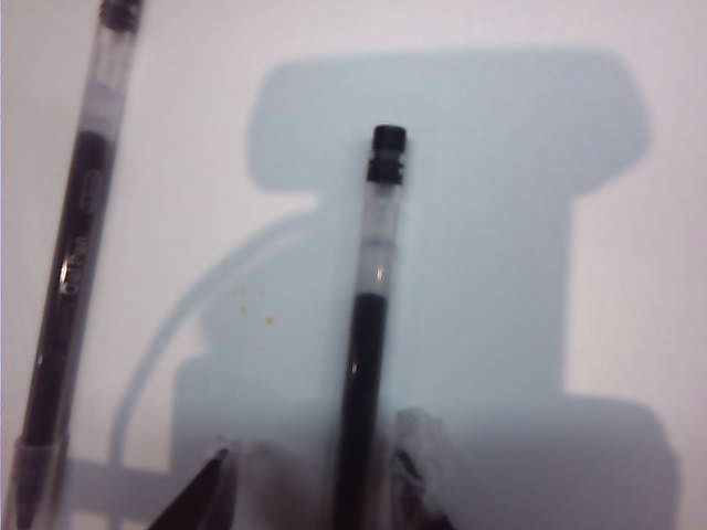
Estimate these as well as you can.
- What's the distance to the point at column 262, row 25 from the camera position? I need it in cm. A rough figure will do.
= 12
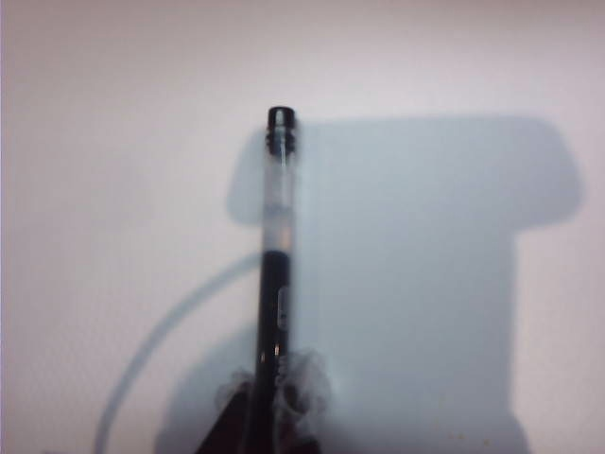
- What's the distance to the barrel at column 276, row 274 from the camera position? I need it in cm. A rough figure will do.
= 10
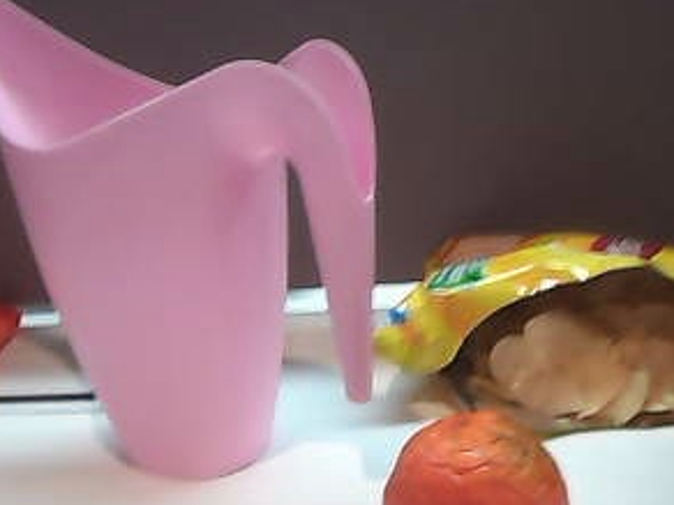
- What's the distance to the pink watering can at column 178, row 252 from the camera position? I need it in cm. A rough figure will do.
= 48
